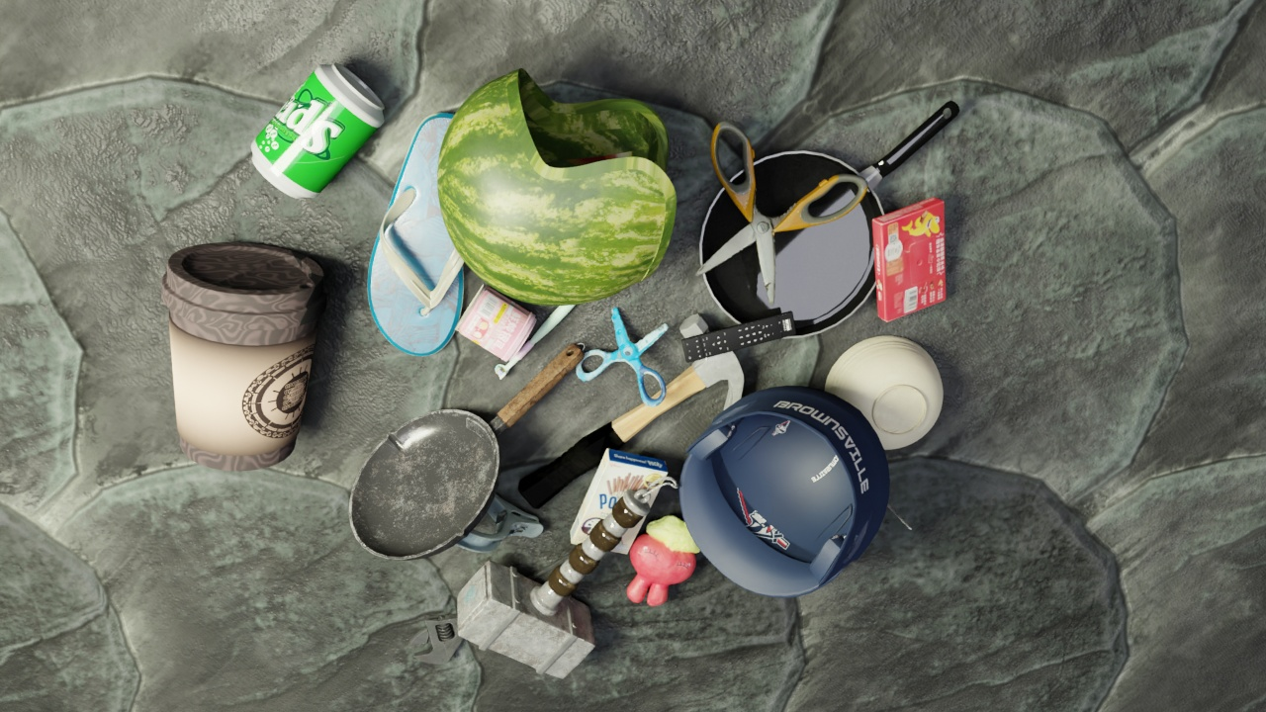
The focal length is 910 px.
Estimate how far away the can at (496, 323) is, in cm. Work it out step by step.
Edges: (468, 306), (525, 341)
Physical span parallel to the image plane ≈ 8.2 cm
Apparent span = √((525 − 468)² + (341 − 306)²) = 67 px
Depth = focal length × physical span / apparent span = 910 × 8.2 / 67 = 111.4 cm
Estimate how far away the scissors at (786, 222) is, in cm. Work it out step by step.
Edges: (711, 136), (864, 196)
Physical span parallel to the image plane ≈ 19.2 cm
Apparent span = √((864 − 711)² + (196 − 136)²) = 164 px
Depth = focal length × physical span / apparent span = 910 × 19.2 / 164 = 106.5 cm
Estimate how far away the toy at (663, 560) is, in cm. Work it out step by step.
Edges: (661, 517), (661, 605)
Physical span parallel to the image plane ≈ 11.7 cm
Apparent span = 605 − 517 = 88 px
Depth = focal length × physical span / apparent span = 910 × 11.7 / 88 = 121.0 cm
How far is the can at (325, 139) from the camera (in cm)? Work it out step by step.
Edges: (362, 80), (269, 183)
Physical span parallel to the image plane ≈ 15.3 cm
Apparent span = √((362 − 269)² + (183 − 80)²) = 139 px
Depth = focal length × physical span / apparent span = 910 × 15.3 / 139 = 100.2 cm
